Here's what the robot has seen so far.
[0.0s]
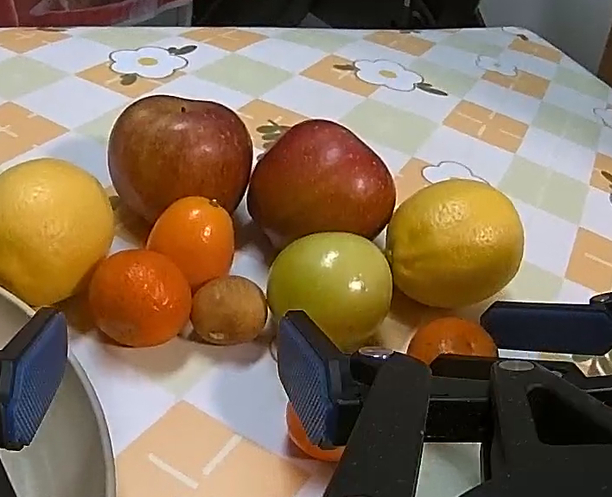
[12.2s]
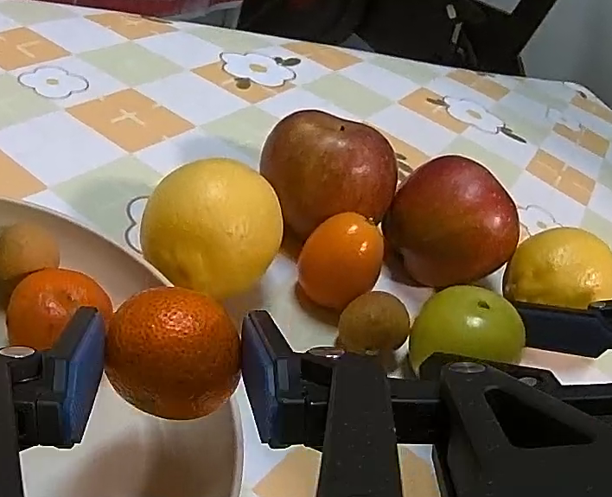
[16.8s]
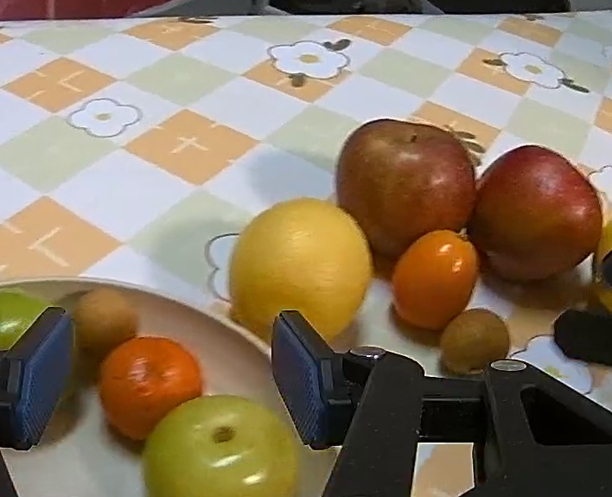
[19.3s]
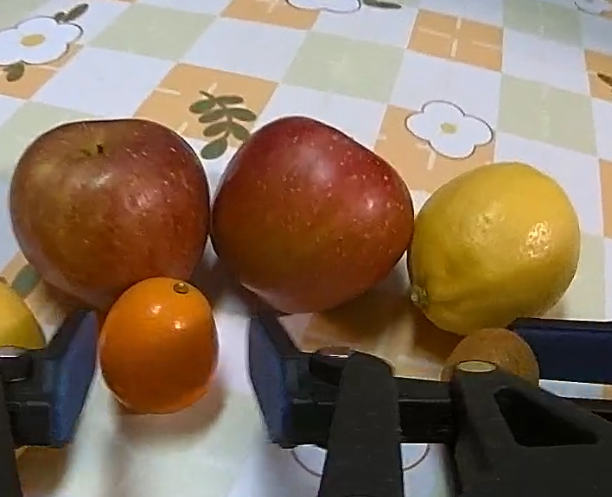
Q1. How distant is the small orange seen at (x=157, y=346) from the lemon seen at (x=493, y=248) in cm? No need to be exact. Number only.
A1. 10

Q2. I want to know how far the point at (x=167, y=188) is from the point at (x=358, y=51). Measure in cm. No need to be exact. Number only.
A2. 19

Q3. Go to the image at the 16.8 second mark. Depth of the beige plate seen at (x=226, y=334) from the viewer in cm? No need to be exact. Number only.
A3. 23

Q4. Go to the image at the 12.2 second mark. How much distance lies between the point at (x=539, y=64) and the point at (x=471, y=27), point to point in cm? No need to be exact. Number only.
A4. 32

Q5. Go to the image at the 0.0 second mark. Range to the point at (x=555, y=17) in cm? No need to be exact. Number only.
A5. 134

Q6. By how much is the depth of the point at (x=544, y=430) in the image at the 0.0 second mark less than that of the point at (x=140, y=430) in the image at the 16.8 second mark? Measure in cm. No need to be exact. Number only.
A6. 12

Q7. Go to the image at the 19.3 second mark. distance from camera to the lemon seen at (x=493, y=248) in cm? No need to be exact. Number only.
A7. 19

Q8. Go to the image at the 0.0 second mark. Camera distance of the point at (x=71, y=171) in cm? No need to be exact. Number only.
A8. 24

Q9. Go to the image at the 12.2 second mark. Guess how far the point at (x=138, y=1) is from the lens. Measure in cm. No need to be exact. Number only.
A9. 112

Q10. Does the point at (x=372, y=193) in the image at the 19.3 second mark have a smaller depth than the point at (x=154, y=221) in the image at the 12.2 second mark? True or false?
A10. true

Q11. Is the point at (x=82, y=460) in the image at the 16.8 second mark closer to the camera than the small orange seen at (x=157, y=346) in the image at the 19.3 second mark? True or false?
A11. false

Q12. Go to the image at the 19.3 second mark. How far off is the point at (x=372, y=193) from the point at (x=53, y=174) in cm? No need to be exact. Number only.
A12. 10

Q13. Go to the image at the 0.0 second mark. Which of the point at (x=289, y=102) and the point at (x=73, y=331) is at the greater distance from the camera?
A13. point at (x=289, y=102)

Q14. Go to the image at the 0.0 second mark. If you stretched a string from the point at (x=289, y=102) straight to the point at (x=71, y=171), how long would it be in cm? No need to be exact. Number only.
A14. 21

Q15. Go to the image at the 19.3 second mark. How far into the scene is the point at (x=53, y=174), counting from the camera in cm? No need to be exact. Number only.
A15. 18

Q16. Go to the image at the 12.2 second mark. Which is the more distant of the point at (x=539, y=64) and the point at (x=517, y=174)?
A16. point at (x=539, y=64)

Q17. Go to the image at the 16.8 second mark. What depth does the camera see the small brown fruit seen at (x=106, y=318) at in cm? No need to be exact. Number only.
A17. 22

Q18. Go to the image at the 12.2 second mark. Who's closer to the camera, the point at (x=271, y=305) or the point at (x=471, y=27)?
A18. point at (x=271, y=305)

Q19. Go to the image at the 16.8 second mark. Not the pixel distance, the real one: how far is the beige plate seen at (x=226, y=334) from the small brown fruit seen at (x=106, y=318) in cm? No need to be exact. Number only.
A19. 4

